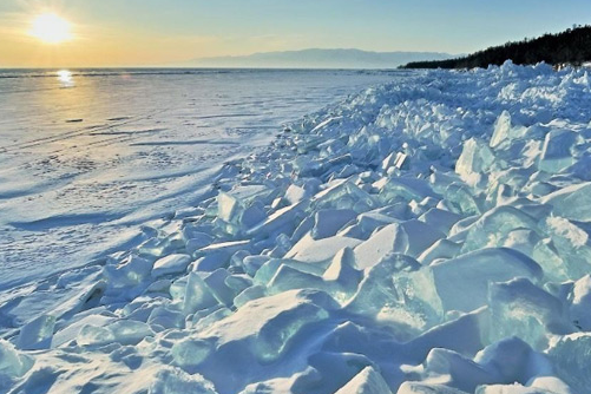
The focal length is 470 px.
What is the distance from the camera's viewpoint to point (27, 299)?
9.31 ft

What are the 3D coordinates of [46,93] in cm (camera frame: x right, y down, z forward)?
(-1213, -503, 2251)

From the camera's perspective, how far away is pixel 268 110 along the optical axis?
13.5 m

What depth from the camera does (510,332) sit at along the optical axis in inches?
57.9

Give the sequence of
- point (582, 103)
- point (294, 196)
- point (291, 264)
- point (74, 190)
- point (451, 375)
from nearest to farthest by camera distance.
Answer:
1. point (451, 375)
2. point (291, 264)
3. point (294, 196)
4. point (74, 190)
5. point (582, 103)

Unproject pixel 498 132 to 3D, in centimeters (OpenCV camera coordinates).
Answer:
(199, -63, 457)

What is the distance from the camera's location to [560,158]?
10.4 ft

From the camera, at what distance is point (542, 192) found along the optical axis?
251cm

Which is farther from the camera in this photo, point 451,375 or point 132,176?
point 132,176

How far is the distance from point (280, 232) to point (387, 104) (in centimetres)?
808

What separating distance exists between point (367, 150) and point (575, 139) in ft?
8.74

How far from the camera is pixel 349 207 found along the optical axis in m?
3.38

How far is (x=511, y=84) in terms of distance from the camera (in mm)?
12309

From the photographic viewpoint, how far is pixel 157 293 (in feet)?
9.16

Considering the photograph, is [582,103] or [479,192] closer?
[479,192]

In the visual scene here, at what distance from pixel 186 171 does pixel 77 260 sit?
279cm

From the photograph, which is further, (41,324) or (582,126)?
(582,126)

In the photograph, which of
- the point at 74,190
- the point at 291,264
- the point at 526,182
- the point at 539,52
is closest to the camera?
the point at 291,264

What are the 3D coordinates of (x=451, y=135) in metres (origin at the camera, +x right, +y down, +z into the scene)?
(1.77, -0.71, 5.29)

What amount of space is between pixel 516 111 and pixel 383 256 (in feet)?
21.5

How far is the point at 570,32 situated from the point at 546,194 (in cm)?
5510

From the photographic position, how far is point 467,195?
2.70m

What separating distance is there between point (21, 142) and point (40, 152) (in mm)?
1306
